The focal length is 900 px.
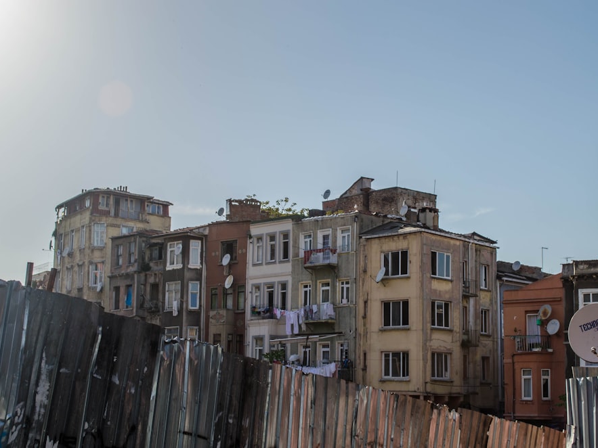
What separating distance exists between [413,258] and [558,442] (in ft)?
131

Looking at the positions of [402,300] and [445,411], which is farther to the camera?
[402,300]

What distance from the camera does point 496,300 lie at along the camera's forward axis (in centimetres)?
6206

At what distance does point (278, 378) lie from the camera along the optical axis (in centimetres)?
1054

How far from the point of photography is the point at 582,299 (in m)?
51.5

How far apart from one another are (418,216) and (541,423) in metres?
17.2

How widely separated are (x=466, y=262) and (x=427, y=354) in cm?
767

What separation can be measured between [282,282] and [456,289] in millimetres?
12630

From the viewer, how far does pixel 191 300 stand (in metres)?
69.4

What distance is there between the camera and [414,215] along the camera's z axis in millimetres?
64068

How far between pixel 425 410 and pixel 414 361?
43.4m

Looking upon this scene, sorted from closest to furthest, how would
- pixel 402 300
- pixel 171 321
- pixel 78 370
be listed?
pixel 78 370 < pixel 402 300 < pixel 171 321

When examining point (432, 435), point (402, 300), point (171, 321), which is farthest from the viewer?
point (171, 321)

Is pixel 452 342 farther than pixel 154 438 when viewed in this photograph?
Yes

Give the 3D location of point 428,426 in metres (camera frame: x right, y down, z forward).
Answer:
(1.87, 2.93, 13.03)

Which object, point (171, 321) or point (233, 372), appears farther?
point (171, 321)

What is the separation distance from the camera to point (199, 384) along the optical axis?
9.70 meters

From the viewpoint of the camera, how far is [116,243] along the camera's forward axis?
77.6 metres

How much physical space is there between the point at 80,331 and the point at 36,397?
0.73 m

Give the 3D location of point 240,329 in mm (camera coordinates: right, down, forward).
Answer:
(-4281, 7743, 66282)

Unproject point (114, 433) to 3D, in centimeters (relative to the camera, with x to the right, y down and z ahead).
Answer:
(-183, 208, 896)

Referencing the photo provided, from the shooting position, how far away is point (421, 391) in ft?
180

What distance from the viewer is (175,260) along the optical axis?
70.4 m
